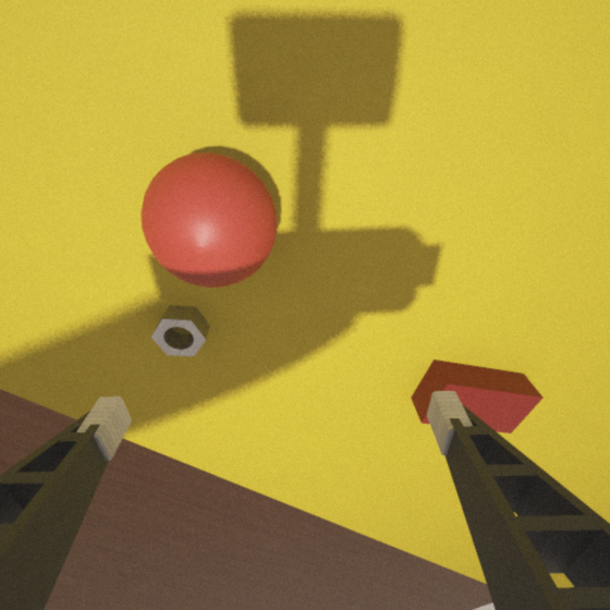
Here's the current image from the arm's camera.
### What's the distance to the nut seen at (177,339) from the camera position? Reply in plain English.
Close to 250 mm.

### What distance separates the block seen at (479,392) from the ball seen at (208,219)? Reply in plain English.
That's roughly 245 mm.

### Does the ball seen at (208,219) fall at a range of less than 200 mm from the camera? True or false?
True.

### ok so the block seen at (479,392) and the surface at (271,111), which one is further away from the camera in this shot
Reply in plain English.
The block seen at (479,392) is deeper.

